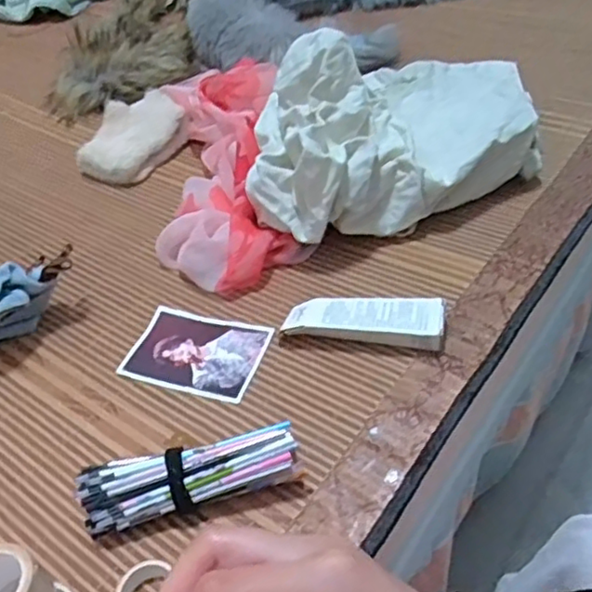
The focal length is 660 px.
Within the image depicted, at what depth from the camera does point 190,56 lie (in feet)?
3.08

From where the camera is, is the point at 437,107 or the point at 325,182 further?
the point at 437,107

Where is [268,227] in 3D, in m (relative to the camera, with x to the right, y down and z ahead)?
(-0.025, -0.061, 0.582)

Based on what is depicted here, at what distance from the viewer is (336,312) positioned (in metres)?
0.50

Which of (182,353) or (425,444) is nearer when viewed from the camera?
(425,444)

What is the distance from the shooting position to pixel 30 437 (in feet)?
1.58

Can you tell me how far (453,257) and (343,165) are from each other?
0.12m

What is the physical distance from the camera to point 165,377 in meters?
0.50

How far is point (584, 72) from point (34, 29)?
2.740ft

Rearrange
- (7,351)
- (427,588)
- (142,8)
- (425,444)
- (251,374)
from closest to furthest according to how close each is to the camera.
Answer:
(425,444), (251,374), (7,351), (427,588), (142,8)

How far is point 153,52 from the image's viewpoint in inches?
33.98

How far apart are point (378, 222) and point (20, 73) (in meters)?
0.64

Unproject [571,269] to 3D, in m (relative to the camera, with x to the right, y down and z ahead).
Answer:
(0.327, -0.032, 0.778)

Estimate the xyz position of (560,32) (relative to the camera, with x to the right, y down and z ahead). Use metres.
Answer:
(0.379, -0.378, 0.937)

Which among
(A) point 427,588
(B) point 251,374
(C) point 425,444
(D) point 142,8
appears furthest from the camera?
(D) point 142,8

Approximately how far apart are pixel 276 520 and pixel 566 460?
2.286ft

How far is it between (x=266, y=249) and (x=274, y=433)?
199mm

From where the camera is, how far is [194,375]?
503 millimetres

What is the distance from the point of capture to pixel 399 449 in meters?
0.43

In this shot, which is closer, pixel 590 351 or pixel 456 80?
pixel 456 80

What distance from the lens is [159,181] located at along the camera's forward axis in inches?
28.16

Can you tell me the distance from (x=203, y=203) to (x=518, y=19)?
639mm

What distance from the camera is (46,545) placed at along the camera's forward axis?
42.1 cm
